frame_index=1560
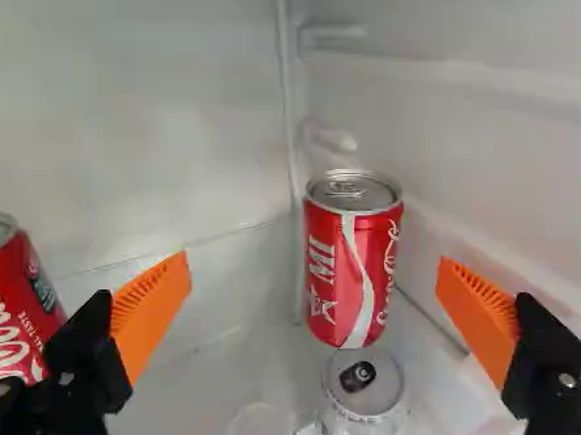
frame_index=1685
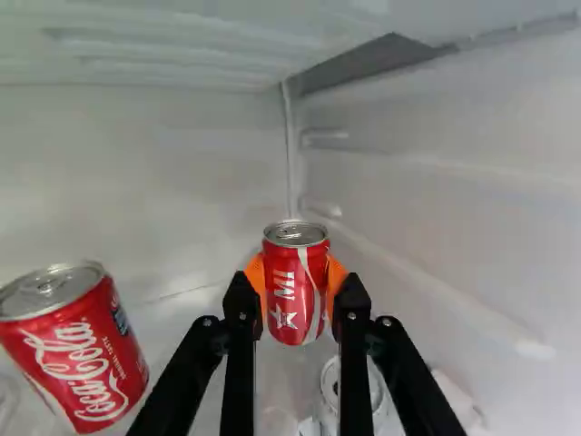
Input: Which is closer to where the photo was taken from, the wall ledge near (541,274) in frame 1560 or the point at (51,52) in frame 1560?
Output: The wall ledge near (541,274) in frame 1560
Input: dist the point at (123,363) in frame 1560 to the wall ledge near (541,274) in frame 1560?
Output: Approx. 182 millimeters
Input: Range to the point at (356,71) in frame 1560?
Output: Approx. 220 millimeters
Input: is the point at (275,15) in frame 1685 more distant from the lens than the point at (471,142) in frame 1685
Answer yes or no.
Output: No
